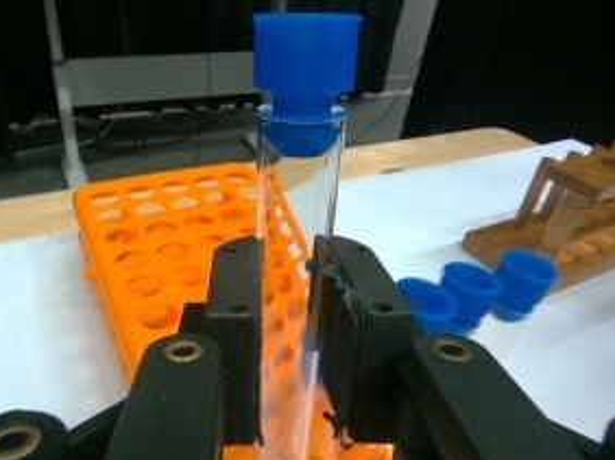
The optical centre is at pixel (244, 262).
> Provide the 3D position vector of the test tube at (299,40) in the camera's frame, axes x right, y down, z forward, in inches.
[0.3, -1.1, 2.3]
